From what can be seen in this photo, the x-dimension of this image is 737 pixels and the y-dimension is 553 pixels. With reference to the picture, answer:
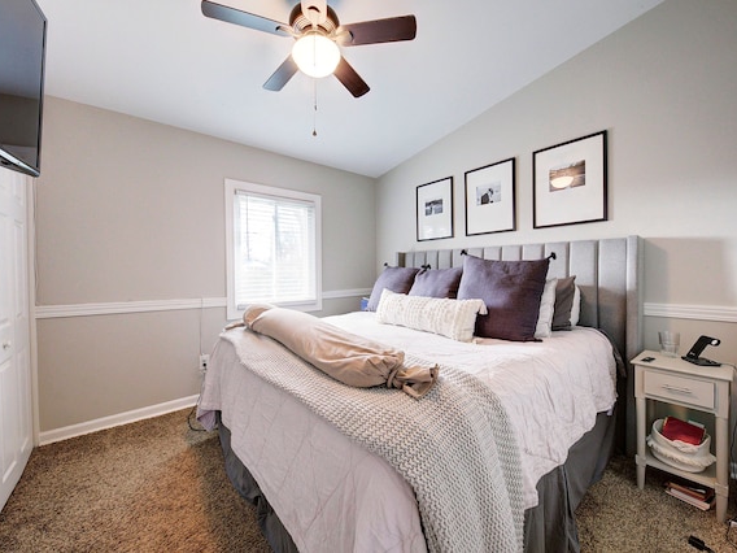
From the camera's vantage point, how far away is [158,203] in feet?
8.26

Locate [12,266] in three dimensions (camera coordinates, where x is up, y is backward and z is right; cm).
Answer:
(6, -171, -204)

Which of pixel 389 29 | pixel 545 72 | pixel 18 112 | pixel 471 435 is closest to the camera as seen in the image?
pixel 471 435

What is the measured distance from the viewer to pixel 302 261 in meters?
3.44

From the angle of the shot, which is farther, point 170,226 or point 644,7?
point 170,226

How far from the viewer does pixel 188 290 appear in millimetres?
2674

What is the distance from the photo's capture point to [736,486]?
63.5 inches

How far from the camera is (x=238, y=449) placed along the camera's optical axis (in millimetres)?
1250

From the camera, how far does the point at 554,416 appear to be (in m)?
1.22

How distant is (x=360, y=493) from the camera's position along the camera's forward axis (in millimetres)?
682

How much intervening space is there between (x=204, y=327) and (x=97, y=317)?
75cm

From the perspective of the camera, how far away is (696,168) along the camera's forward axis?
175 cm

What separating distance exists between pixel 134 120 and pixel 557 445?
3485 millimetres

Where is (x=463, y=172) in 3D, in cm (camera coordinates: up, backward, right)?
(102, -295, 93)

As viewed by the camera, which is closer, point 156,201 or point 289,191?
point 156,201

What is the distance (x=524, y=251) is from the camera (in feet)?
7.86

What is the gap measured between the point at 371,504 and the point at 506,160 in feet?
8.92

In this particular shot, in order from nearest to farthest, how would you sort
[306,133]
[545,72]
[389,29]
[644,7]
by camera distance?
[389,29] < [644,7] < [545,72] < [306,133]

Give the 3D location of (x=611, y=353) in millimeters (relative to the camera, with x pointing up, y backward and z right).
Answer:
(-469, -1830, 1476)

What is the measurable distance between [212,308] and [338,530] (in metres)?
2.52

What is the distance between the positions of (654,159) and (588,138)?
0.42m

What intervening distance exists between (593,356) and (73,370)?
346 centimetres

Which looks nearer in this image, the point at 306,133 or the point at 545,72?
the point at 545,72
